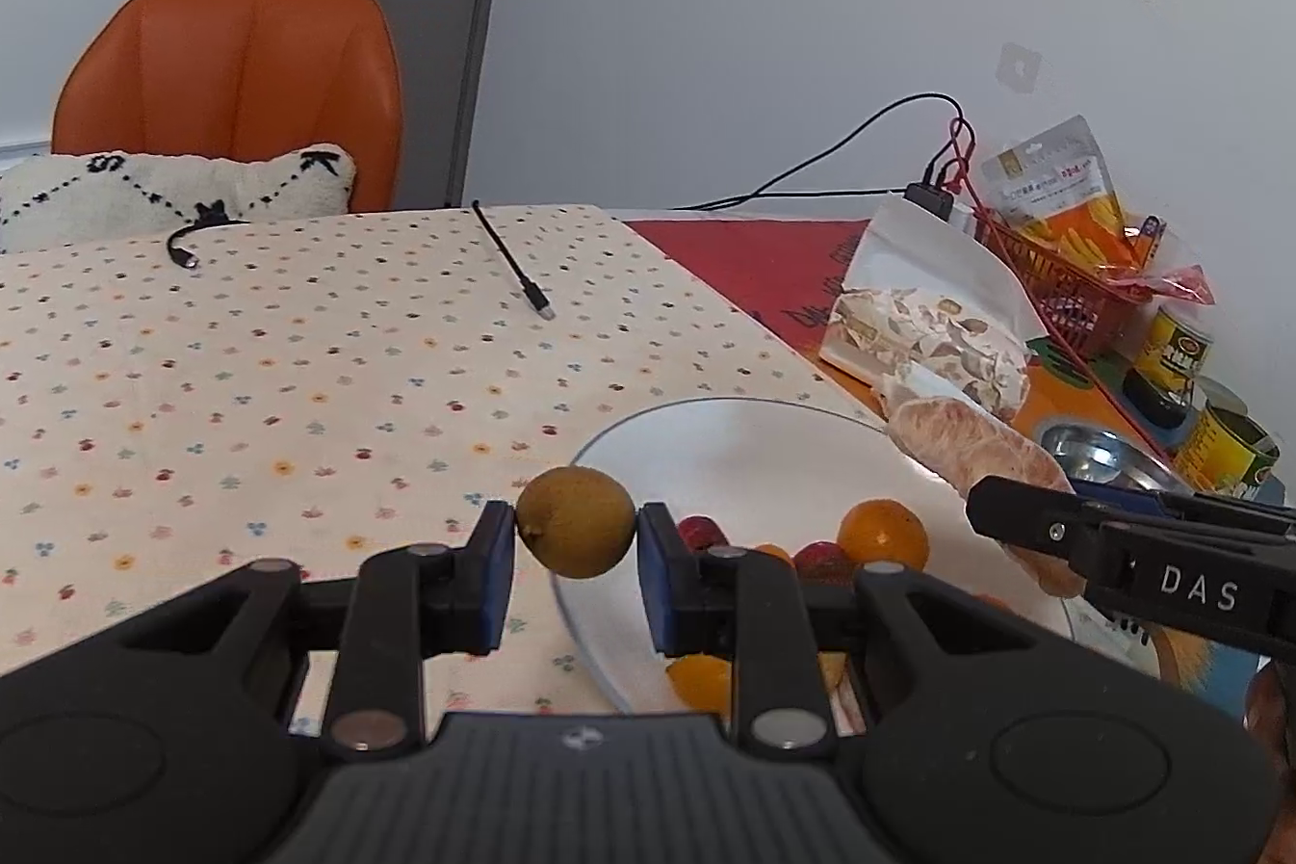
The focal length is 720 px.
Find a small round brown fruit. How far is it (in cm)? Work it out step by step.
Position in the image: (574, 512)
Endpoints: (535, 478), (618, 561)
Size in pixels = √((618 − 535)² + (561 − 478)²) = 117 px
Physical size ≈ 2.6 cm
Depth = focal length × physical size / size in pixels = 720 × 2.6 / 117 = 16.0 cm
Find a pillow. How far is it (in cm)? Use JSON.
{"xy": [55, 199], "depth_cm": 65.6}
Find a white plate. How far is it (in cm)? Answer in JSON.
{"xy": [777, 473], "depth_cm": 30.9}
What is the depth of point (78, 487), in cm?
23.7
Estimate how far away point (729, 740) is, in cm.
6.1
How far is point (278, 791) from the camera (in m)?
0.048
